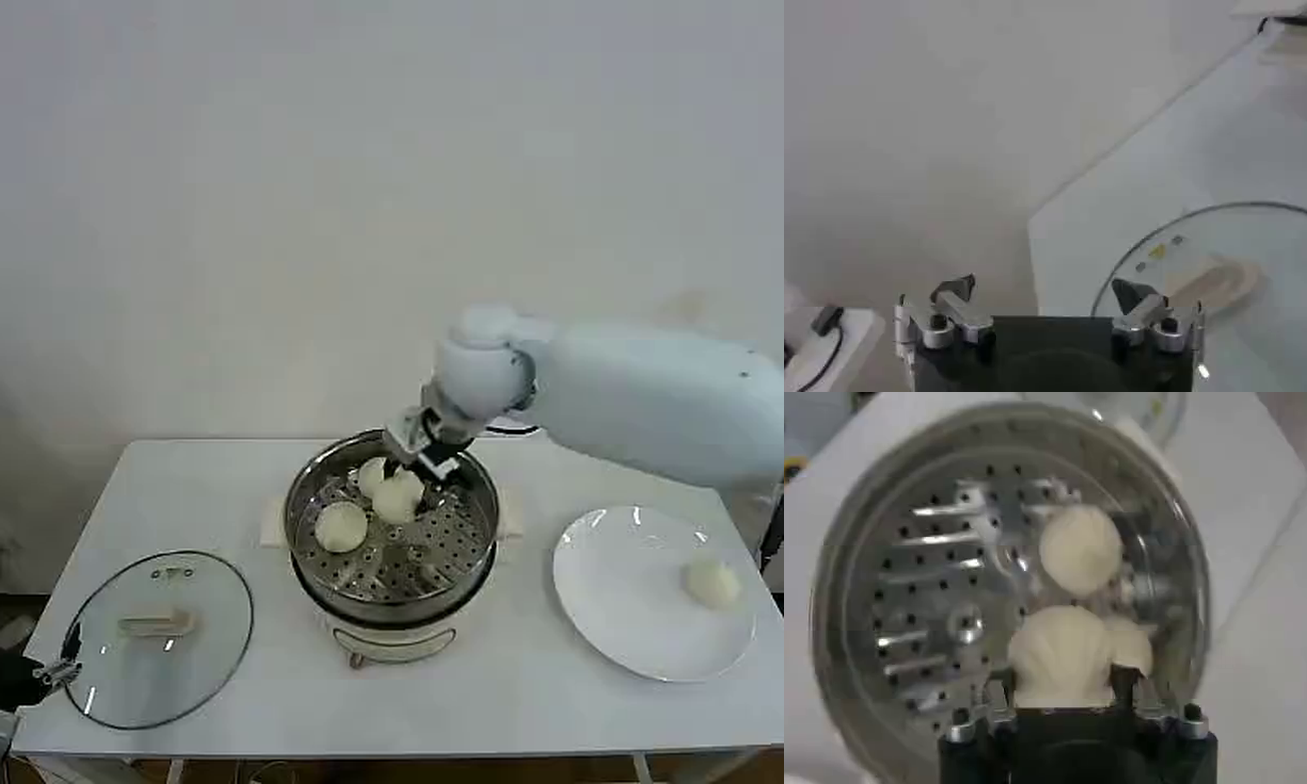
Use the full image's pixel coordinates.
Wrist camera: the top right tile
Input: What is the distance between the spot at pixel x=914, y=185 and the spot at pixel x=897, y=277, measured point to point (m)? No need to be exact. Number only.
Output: 0.26
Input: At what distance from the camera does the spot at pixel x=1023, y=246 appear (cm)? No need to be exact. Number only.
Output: 82
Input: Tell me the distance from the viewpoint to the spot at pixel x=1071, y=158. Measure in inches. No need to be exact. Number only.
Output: 28
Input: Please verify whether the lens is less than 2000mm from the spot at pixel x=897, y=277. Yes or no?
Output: Yes
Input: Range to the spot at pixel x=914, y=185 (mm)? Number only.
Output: 715
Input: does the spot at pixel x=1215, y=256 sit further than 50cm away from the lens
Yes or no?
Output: No
